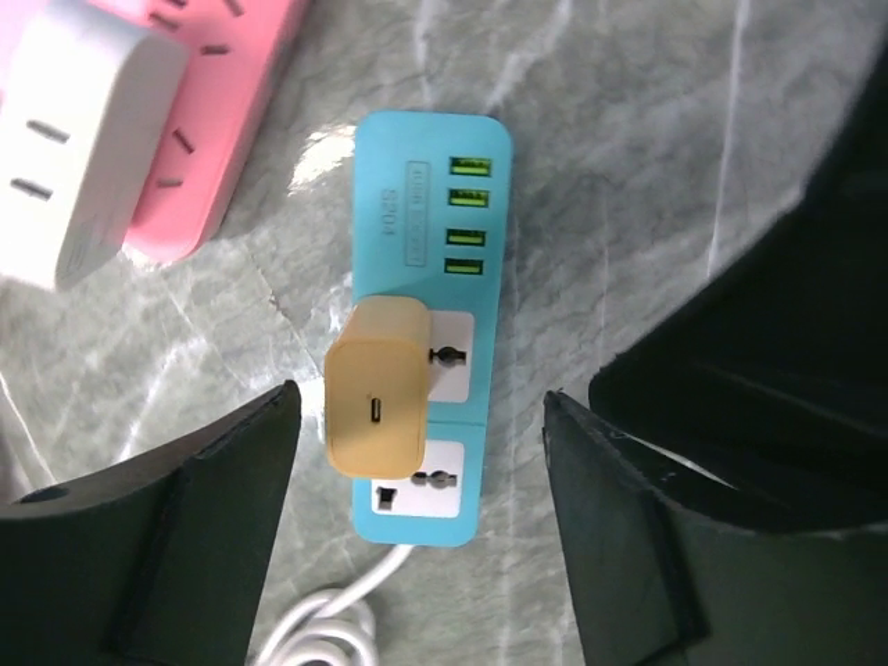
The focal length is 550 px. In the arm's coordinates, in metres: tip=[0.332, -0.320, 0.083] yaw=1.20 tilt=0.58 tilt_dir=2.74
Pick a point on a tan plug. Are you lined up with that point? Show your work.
Tan plug: at (376, 405)
Where the gripper would land: (420, 400)
Offset right in the image: about -0.012 m
Offset up in the image: about 0.000 m
Image right, in the arm's axes = (cos(yaw), sin(yaw)) = (cos(1.20), sin(1.20)) = (0.362, 0.932)
Image up, in the arm's axes = (-sin(yaw), cos(yaw)) = (-0.932, 0.362)
Move = offset right * image right + offset up * image up = -0.012 * (0.362, 0.932) + 0.000 * (-0.932, 0.362) = (-0.004, -0.011) m
Goal = tip + move = (0.332, -0.320) + (-0.004, -0.011) = (0.328, -0.331) m
Length of the move = sqrt((-0.004)^2 + (-0.011)^2) = 0.012 m
Lined up (within 0.02 m)? 0.012 < 0.02, so yes
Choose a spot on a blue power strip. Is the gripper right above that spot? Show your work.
Blue power strip: at (425, 208)
Where the gripper would land: (420, 400)
Offset right in the image: about 0.001 m
Offset up in the image: about 0.049 m
Image right, in the arm's axes = (cos(yaw), sin(yaw)) = (cos(1.20), sin(1.20)) = (0.362, 0.932)
Image up, in the arm's axes = (-sin(yaw), cos(yaw)) = (-0.932, 0.362)
Move = offset right * image right + offset up * image up = 0.001 * (0.362, 0.932) + 0.049 * (-0.932, 0.362) = (-0.045, 0.019) m
Goal = tip + move = (0.332, -0.320) + (-0.045, 0.019) = (0.287, -0.301) m
Length of the move = sqrt((-0.045)^2 + 0.019^2) = 0.049 m
Lined up (within 0.02 m)? 0.049 >= 0.02, so no
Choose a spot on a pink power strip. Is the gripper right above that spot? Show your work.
Pink power strip: at (208, 113)
Where the gripper would land: (420, 400)
Offset right in the image: about -0.063 m
Offset up in the image: about 0.077 m
Image right, in the arm's axes = (cos(yaw), sin(yaw)) = (cos(1.20), sin(1.20)) = (0.362, 0.932)
Image up, in the arm's axes = (-sin(yaw), cos(yaw)) = (-0.932, 0.362)
Move = offset right * image right + offset up * image up = -0.063 * (0.362, 0.932) + 0.077 * (-0.932, 0.362) = (-0.095, -0.031) m
Goal = tip + move = (0.332, -0.320) + (-0.095, -0.031) = (0.237, -0.351) m
Length of the move = sqrt((-0.095)^2 + (-0.031)^2) = 0.100 m
Lined up (within 0.02 m)? 0.100 >= 0.02, so no
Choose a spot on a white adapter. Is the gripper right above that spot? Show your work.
White adapter: at (83, 139)
Where the gripper would land: (420, 400)
Offset right in the image: about -0.067 m
Offset up in the image: about 0.067 m
Image right, in the arm's axes = (cos(yaw), sin(yaw)) = (cos(1.20), sin(1.20)) = (0.362, 0.932)
Image up, in the arm's axes = (-sin(yaw), cos(yaw)) = (-0.932, 0.362)
Move = offset right * image right + offset up * image up = -0.067 * (0.362, 0.932) + 0.067 * (-0.932, 0.362) = (-0.087, -0.038) m
Goal = tip + move = (0.332, -0.320) + (-0.087, -0.038) = (0.245, -0.358) m
Length of the move = sqrt((-0.087)^2 + (-0.038)^2) = 0.095 m
Lined up (within 0.02 m)? 0.095 >= 0.02, so no
